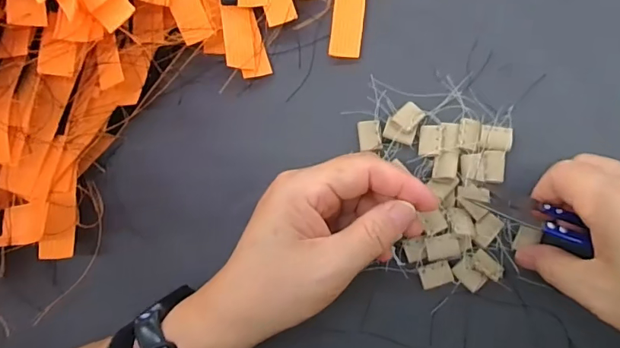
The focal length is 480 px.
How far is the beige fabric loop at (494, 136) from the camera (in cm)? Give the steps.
Edge pixels: (479, 138), (512, 138)
Actual span: about 2.1 cm
Apparent span = 512 - 479 = 33 px
Distance from the camera = focal length * actual span / apparent span = 480 * 2.1 / 33 = 30.5 cm
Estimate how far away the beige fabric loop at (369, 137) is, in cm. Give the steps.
Edge pixels: (370, 120), (370, 151)
Actual span: about 2.0 cm
Apparent span = 151 - 120 = 31 px
Distance from the camera = focal length * actual span / apparent span = 480 * 2.0 / 31 = 31.0 cm
